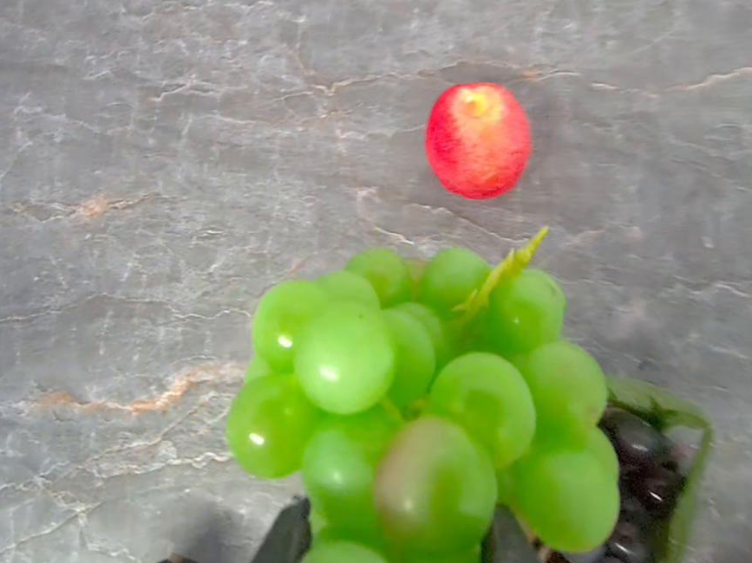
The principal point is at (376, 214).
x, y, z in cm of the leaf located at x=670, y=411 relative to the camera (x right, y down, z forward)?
(12.4, 8.4, 25.8)
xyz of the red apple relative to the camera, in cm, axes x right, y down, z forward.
(4.5, -2.9, 29.0)
